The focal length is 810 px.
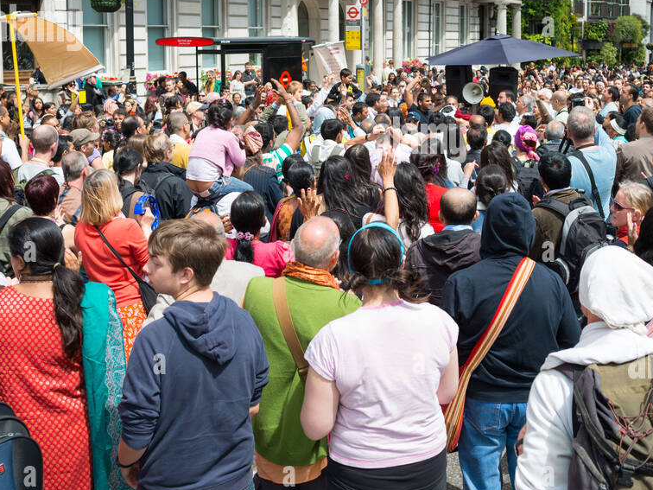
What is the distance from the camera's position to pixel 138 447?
315cm

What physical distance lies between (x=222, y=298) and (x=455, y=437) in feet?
4.93

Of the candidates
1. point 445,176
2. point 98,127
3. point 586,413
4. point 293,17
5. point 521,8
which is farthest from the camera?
point 521,8

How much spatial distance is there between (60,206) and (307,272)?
9.03 feet

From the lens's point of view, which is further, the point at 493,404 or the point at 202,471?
the point at 493,404

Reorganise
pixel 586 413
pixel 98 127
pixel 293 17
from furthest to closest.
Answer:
pixel 293 17
pixel 98 127
pixel 586 413

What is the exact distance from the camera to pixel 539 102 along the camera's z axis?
33.1 feet

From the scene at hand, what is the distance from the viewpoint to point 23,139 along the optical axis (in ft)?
31.3

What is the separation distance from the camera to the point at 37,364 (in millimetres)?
3622

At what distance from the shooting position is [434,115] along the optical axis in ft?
37.9

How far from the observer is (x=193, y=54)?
24050 millimetres

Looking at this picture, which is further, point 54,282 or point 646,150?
point 646,150

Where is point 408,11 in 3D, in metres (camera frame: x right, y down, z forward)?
(3.63, -10.44, 35.60)

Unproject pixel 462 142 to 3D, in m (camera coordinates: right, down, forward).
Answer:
(1.56, -1.18, 9.18)

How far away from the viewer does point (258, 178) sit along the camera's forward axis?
7.15m

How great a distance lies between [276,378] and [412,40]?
112ft

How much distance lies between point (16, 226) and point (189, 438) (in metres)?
1.18

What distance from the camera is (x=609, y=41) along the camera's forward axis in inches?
2151

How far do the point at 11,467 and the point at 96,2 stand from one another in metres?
16.4

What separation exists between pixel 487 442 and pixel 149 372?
5.89 ft

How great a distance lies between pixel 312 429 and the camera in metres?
3.21

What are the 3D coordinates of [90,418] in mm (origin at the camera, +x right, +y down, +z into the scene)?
(-1018, 749, 3764)

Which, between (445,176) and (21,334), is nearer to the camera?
(21,334)
